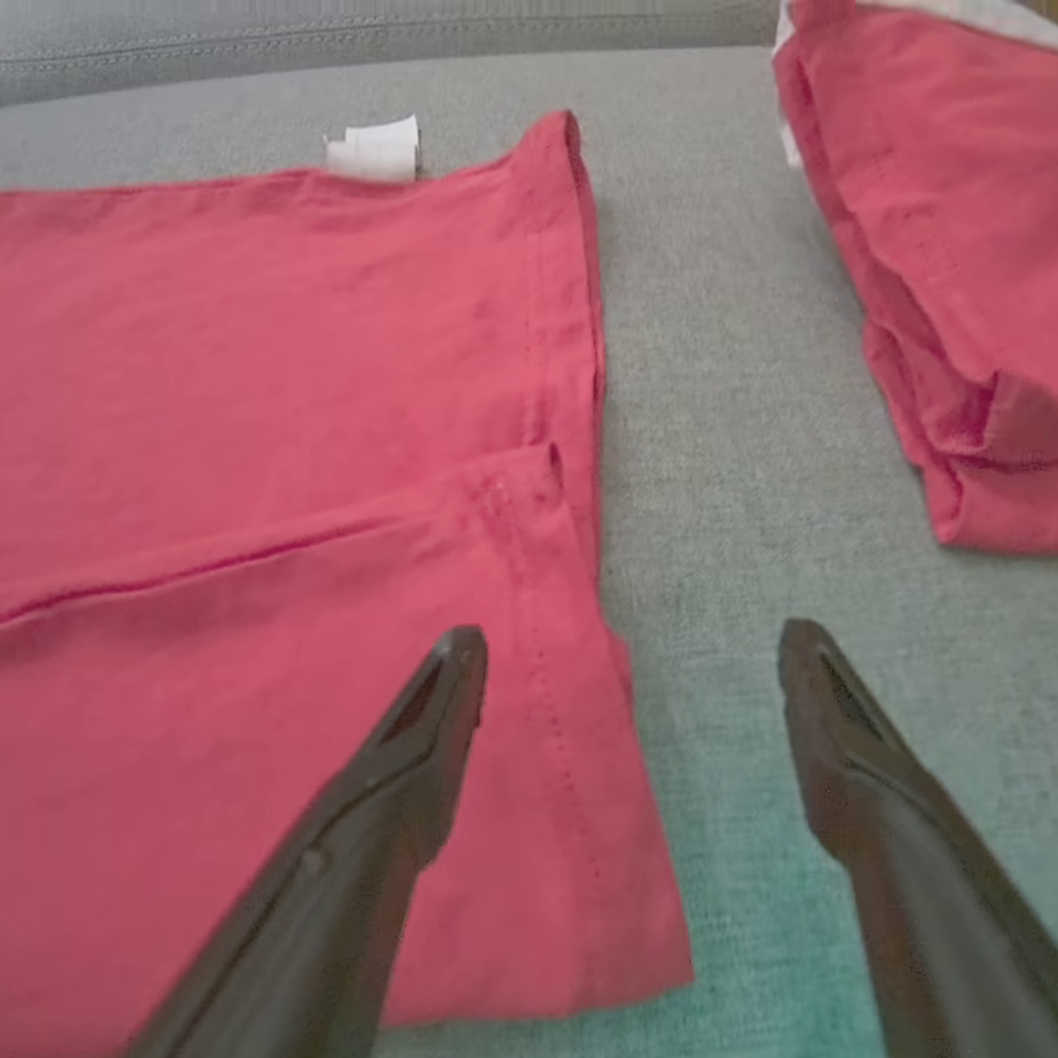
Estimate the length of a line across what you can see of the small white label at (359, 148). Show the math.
Real size: about 3.3 cm
Opposite edges: (325, 148), (419, 148)
Size in pixels = 419 - 325 = 94 px
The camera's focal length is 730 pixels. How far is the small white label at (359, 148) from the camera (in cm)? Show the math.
Depth = focal length * real size / size in pixels = 730 * 3.3 / 94 = 25.6 cm
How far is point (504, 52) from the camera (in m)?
0.418
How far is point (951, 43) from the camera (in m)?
0.183
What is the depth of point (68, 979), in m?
0.110
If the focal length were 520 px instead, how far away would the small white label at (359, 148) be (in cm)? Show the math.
Depth = focal length * real size / size in pixels = 520 * 3.3 / 94 = 18.3 cm
